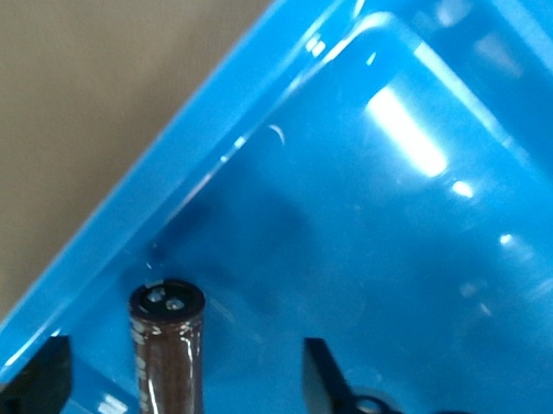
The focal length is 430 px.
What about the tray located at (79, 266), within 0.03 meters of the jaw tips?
No

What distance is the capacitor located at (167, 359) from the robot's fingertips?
0.009 meters

